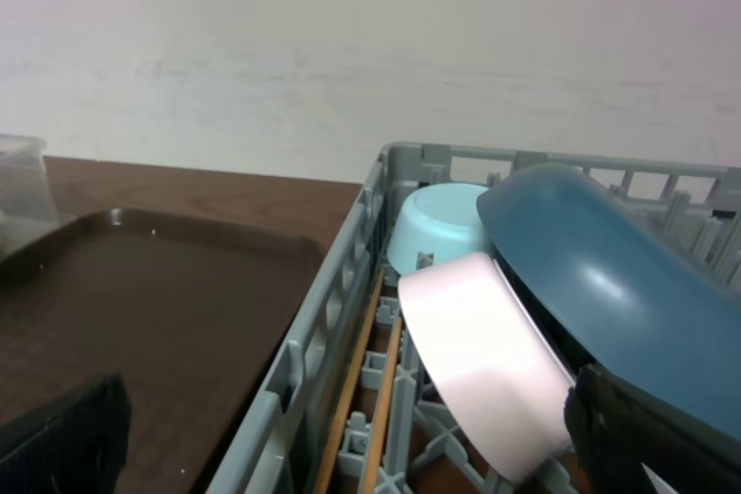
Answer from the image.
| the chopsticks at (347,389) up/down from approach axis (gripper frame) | 13 centimeters down |
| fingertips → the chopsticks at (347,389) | 20 centimeters |
